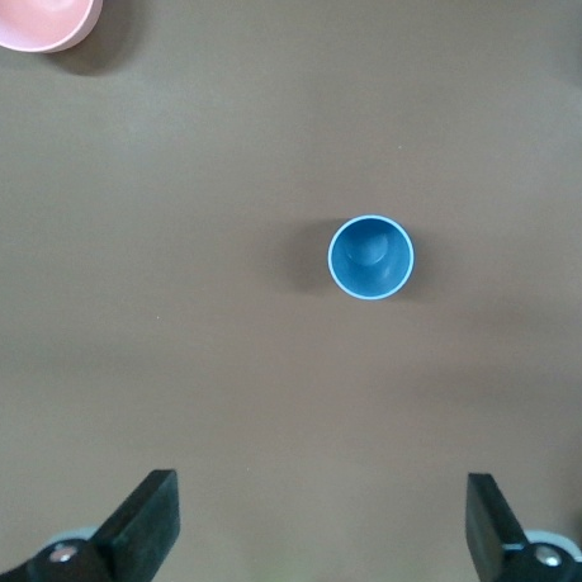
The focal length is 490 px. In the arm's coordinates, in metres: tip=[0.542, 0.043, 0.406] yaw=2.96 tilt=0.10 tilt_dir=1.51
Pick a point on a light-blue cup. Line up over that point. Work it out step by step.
Light-blue cup: pixel (372, 256)
Going straight down, the gripper lands at: (341, 280)
Offset right in the image ≈ 0.035 m
Offset up in the image ≈ 0.027 m
Image right, in the arm's axes = (cos(yaw), sin(yaw)) = (cos(2.96), sin(2.96)) = (-0.984, 0.181)
Image up, in the arm's axes = (-sin(yaw), cos(yaw)) = (-0.181, -0.984)
Move = offset right · image right + offset up · image up = 0.035 · (-0.984, 0.181) + 0.027 · (-0.181, -0.984) = (-0.039, -0.020) m
Goal = tip + move = (0.542, 0.043) + (-0.039, -0.020) = (0.503, 0.023) m
Distance to move = √((-0.039)² + (-0.020)²) = 0.044 m
Lined up already (within 0.02 m)? 0.044 ≥ 0.02, so no
